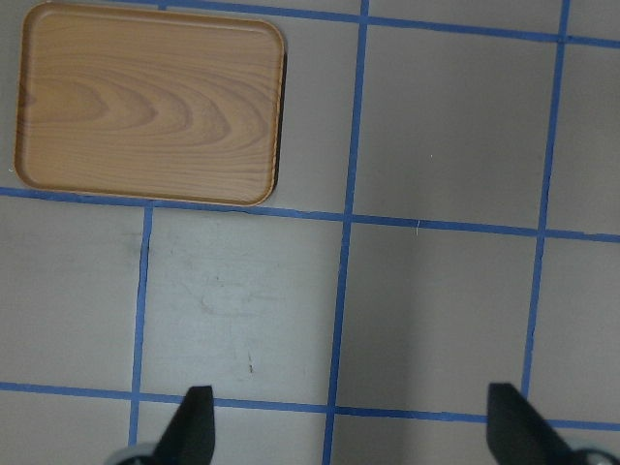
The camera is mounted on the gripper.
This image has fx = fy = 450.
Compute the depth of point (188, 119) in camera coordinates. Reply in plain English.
Point (188, 119) sits about 538 millimetres away.
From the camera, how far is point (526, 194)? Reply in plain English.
Approximately 552 millimetres.
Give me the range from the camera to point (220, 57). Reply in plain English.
Roughly 536 millimetres from the viewpoint.
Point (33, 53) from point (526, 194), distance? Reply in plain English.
They're about 618 millimetres apart.
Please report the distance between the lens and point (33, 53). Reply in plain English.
Maybe 529 millimetres.
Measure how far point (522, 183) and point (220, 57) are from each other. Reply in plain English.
roughly 398 millimetres
